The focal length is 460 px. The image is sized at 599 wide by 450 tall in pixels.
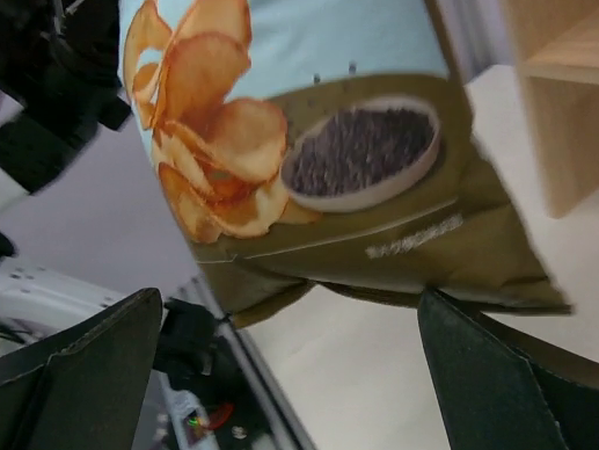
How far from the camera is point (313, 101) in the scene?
120 millimetres

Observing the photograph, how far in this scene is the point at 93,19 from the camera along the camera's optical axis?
0.732ft

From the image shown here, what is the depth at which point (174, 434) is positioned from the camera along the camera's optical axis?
0.597 meters

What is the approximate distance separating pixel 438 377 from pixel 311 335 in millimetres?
495

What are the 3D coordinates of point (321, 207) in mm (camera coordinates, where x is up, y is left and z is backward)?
(5, -6, -126)

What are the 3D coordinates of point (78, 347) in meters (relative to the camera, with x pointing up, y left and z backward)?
(-0.026, 0.047, -0.093)

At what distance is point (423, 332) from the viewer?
0.477ft

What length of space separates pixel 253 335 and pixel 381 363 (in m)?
0.219

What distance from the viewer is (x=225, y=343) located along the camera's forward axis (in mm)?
679

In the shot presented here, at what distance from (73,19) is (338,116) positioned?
174mm

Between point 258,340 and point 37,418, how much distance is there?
59.7 cm

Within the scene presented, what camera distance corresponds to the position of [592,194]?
564 mm

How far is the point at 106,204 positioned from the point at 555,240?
666mm

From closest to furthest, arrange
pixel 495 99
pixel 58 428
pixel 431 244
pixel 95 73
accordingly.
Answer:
1. pixel 58 428
2. pixel 431 244
3. pixel 95 73
4. pixel 495 99

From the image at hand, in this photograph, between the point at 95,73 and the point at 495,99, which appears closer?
the point at 95,73

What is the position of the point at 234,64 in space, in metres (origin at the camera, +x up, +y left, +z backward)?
(0.044, 0.018, -0.126)

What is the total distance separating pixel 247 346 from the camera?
65.7cm

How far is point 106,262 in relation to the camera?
2.597 feet

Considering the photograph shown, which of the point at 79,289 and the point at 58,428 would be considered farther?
the point at 79,289

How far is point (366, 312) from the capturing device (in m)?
0.597

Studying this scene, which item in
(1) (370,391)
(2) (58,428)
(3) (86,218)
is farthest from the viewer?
(3) (86,218)

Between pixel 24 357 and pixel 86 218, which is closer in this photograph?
pixel 24 357

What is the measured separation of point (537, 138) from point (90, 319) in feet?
1.683
